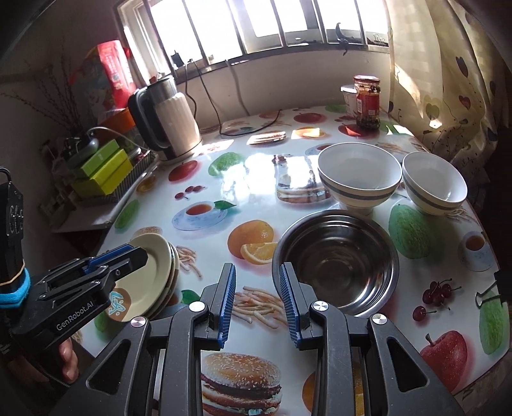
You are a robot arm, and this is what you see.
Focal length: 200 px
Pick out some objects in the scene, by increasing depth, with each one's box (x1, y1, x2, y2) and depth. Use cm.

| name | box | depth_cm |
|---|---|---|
| stainless steel bowl | [272, 210, 399, 317] | 19.9 |
| beige plate | [107, 233, 173, 322] | 22.0 |
| white bowl | [318, 142, 402, 212] | 23.7 |
| glass jar | [354, 75, 380, 130] | 31.4 |
| electric kettle | [128, 76, 202, 162] | 40.9 |
| green box | [74, 140, 119, 179] | 42.8 |
| gray plastic basket | [78, 152, 156, 207] | 46.0 |
| orange container | [95, 108, 135, 146] | 49.9 |

